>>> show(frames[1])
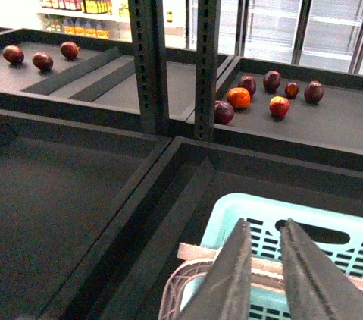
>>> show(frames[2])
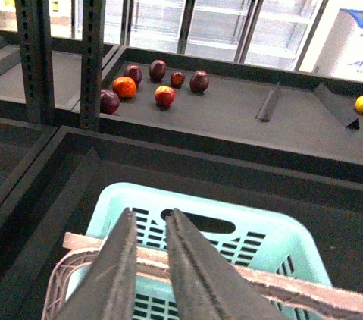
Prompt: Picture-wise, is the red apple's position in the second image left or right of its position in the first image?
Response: left

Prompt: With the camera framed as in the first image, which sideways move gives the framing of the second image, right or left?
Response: right

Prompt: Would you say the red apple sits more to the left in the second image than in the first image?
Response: yes

